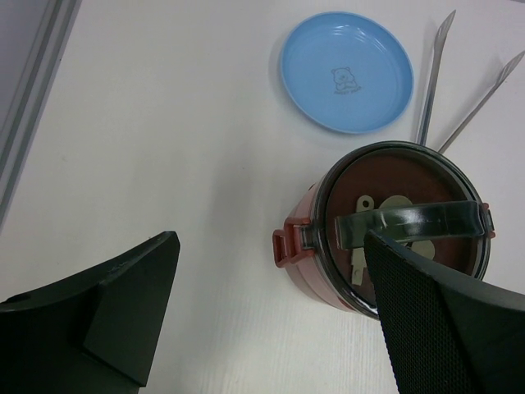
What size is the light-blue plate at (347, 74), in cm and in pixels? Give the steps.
Actual span: about 19.6 cm
Edges: (299, 24), (394, 120)
Span in the image = sqrt((394 - 299)^2 + (120 - 24)^2) = 135 px
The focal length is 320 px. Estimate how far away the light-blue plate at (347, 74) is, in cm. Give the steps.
Depth = focal length * actual span / span in the image = 320 * 19.6 / 135 = 46.5 cm
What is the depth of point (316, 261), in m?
0.236
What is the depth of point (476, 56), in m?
0.524
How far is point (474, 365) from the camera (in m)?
0.068
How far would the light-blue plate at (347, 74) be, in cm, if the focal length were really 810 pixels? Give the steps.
Depth = focal length * actual span / span in the image = 810 * 19.6 / 135 = 117.6 cm
